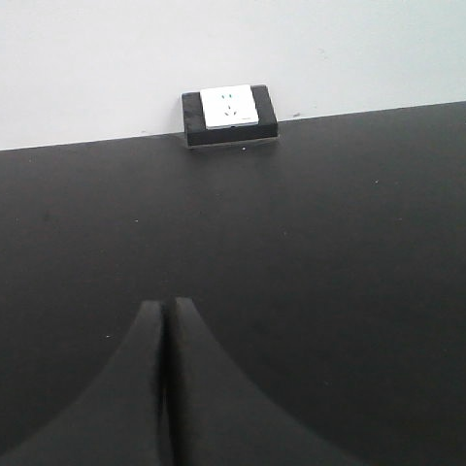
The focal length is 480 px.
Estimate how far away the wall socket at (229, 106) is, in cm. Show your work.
Actual size ≈ 8.8 cm
Edges: (203, 110), (255, 104)
Apparent size = √((255 − 203)² + (110 − 104)²) = 52 px
Depth = focal length × actual size ÷ apparent size = 480 × 8.8 ÷ 52 = 81.2 cm
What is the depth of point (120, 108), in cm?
84.8
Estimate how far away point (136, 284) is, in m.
0.44
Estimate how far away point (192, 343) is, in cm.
9.3
